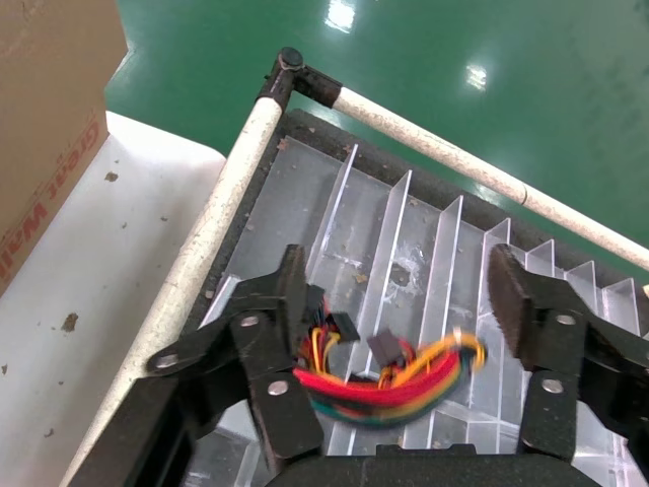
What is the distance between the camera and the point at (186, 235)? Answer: It's 56.0 centimetres away.
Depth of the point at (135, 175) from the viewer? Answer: I'd estimate 56.9 centimetres.
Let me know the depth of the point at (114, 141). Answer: I'd say 57.8 centimetres.
